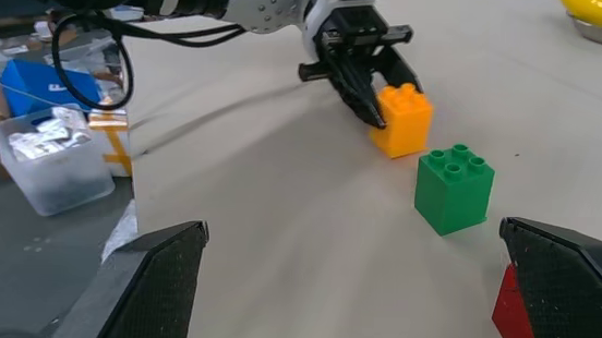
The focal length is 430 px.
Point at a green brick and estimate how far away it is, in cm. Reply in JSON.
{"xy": [455, 178], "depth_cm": 23.9}
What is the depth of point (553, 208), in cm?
27.6
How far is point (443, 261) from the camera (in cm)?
25.0
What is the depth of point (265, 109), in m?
0.410
